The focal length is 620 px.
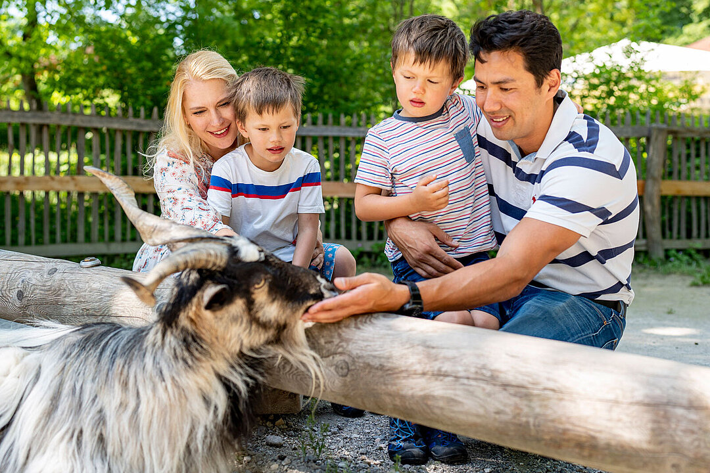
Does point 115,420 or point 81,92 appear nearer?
point 115,420

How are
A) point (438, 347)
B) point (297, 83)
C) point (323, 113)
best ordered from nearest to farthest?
1. point (438, 347)
2. point (297, 83)
3. point (323, 113)

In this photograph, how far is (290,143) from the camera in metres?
3.39

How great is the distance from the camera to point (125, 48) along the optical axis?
9258 millimetres

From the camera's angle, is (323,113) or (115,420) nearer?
(115,420)

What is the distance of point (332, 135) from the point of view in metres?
8.51

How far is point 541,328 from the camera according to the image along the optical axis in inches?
107

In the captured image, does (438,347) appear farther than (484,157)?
No

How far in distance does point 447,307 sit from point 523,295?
80 centimetres

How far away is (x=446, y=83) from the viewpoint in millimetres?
3100

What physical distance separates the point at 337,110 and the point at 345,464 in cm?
706

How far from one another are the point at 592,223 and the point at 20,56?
1149cm

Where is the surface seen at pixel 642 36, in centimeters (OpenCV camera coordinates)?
(502, -349, 1075)

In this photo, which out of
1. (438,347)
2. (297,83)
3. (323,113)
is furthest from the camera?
(323,113)

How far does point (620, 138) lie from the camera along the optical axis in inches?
346

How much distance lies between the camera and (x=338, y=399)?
7.12 feet

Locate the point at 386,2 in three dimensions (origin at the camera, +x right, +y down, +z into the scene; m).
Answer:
(0.56, -4.11, 10.81)

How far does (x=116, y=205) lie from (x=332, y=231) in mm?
2918

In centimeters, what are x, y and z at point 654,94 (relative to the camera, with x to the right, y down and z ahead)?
(501, -238, 1030)

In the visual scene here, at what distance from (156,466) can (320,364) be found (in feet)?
2.10

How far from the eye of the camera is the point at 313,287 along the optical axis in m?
2.14

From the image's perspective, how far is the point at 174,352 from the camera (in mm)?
2082

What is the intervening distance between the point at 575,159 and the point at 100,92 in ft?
28.8
